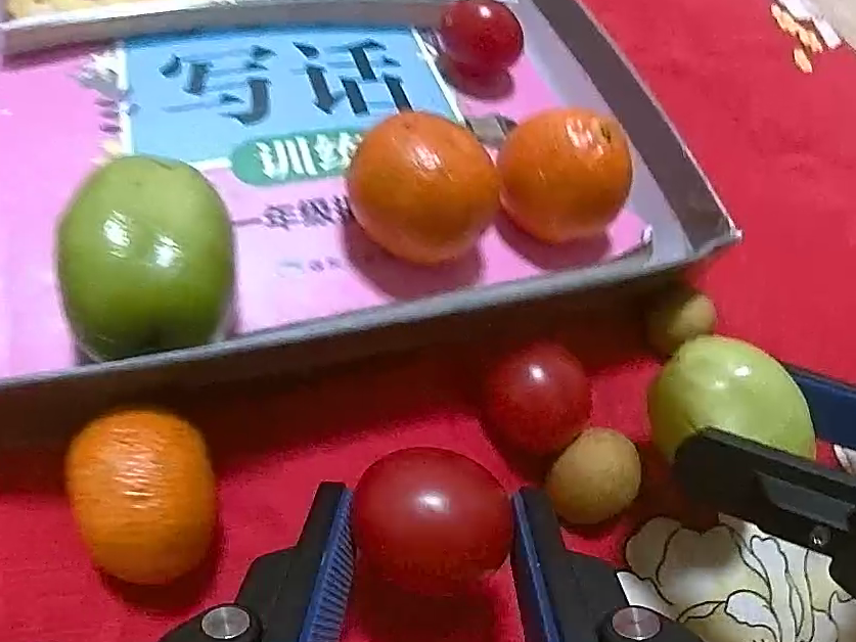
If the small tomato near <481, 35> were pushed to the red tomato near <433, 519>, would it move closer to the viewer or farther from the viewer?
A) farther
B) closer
B)
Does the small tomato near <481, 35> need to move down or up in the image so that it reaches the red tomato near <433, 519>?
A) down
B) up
A)
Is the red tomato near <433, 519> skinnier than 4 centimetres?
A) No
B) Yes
B)
